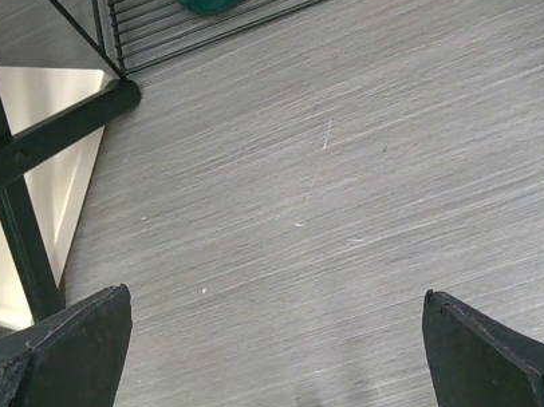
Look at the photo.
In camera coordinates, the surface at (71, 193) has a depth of 0.471 meters.
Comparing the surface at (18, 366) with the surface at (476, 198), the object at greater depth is the surface at (476, 198).
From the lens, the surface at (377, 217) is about 0.409 meters away.
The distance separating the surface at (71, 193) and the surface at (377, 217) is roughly 0.269 meters.
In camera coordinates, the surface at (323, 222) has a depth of 0.420 meters.
